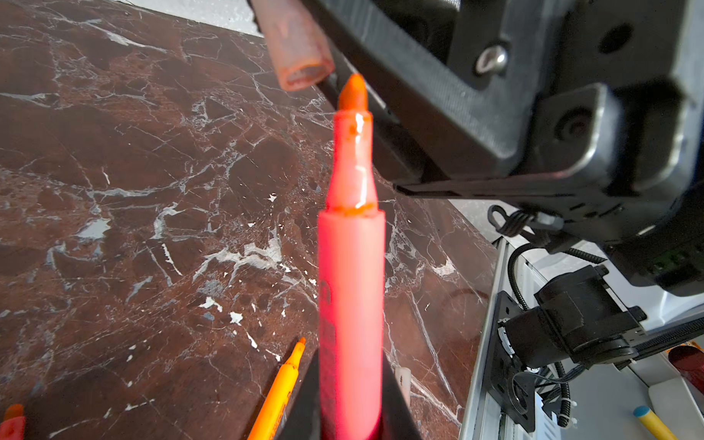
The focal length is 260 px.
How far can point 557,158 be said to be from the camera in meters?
0.060

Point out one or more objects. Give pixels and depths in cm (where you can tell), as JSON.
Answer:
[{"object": "pale translucent pen cap", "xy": [299, 47], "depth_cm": 6.4}, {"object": "red-pink pen", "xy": [351, 285]}]

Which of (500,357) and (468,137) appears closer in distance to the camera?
(468,137)

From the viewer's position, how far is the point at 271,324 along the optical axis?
22.7cm

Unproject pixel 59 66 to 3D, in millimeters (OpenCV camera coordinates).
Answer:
(-307, -151, 269)

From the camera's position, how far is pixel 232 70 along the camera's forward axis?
44.2 centimetres

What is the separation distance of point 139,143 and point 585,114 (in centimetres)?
34.4

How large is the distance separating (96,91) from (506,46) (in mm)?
385

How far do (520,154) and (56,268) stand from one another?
27.0 cm

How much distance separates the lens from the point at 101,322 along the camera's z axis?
170 mm

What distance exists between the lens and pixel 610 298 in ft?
0.878

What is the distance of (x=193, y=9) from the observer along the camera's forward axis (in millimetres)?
500

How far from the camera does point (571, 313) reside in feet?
0.935

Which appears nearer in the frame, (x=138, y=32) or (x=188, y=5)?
(x=138, y=32)

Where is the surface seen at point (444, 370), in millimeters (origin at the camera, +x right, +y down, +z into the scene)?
(106, 160, 297)

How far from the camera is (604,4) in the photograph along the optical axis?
0.207 ft

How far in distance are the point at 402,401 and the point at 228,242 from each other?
0.743 feet

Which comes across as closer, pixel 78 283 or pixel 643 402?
pixel 78 283
